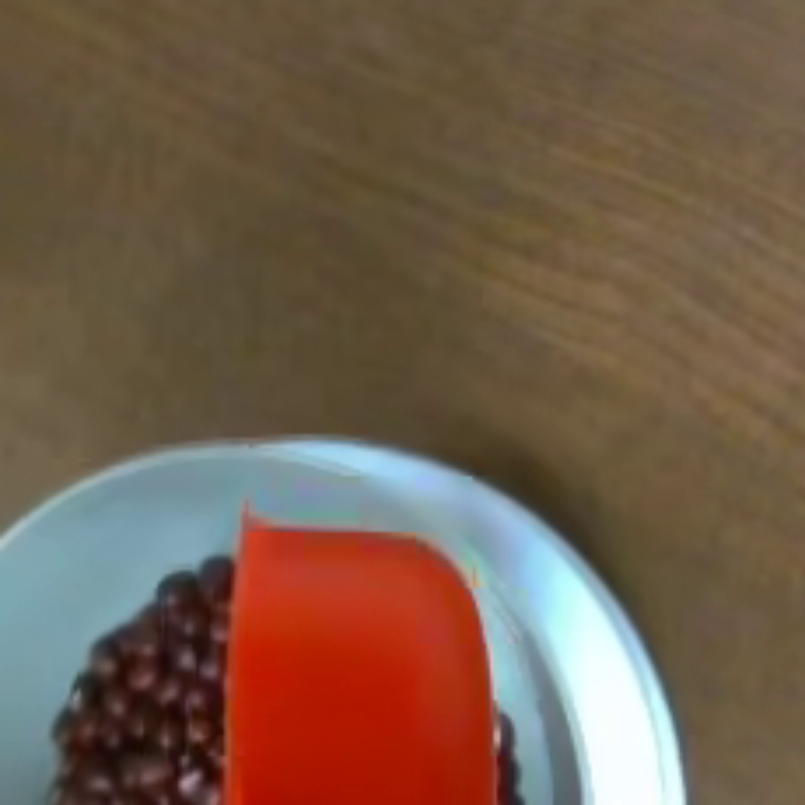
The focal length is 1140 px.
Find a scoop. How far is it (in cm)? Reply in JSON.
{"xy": [362, 708], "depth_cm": 11.0}
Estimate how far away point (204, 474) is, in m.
0.198
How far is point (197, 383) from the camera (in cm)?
28.9
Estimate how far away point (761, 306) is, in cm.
25.2
